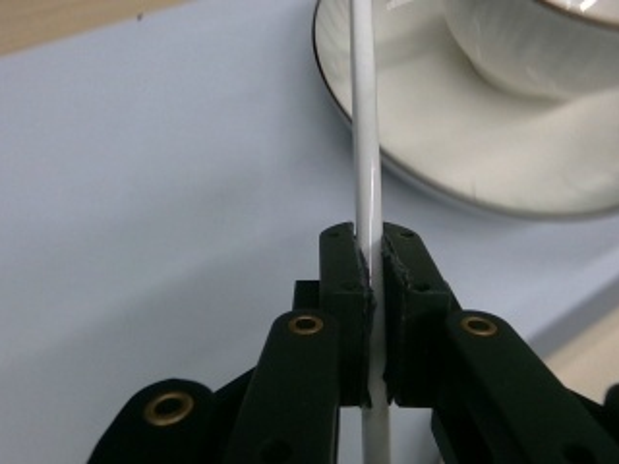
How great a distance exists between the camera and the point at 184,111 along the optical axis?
207 millimetres

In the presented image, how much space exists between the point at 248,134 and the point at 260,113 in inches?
0.54

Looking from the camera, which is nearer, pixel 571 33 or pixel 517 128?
pixel 571 33

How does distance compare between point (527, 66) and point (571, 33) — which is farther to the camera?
point (527, 66)

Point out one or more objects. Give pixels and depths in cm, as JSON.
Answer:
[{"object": "stick", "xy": [366, 145], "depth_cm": 10.3}, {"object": "saucer", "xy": [517, 145], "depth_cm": 19.7}]

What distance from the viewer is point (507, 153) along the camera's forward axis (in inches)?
7.65

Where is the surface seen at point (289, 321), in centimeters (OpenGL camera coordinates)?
(-0.3, -1.5, -7.2)

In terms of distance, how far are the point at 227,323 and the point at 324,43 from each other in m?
0.131

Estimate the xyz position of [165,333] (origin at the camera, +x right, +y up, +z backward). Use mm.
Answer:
(-56, -40, -167)

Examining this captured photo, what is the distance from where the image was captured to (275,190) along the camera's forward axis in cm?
19.2

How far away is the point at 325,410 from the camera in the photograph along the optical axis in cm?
5.2

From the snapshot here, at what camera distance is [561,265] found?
18.4cm

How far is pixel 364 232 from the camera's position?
98mm

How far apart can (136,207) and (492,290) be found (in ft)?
0.523

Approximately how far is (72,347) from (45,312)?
0.019 m

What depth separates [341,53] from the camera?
205mm

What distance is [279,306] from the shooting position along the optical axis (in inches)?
6.80
